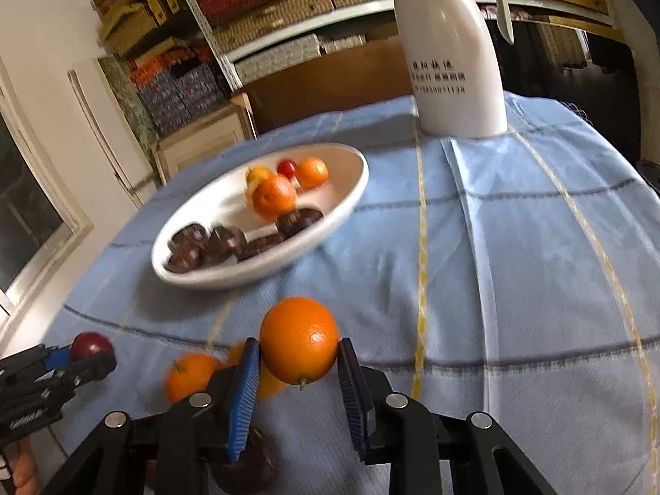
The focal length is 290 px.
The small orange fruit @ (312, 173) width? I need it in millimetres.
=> about 37 mm
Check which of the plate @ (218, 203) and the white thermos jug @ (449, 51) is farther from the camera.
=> the plate
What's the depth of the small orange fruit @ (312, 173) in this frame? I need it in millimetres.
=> about 306 mm
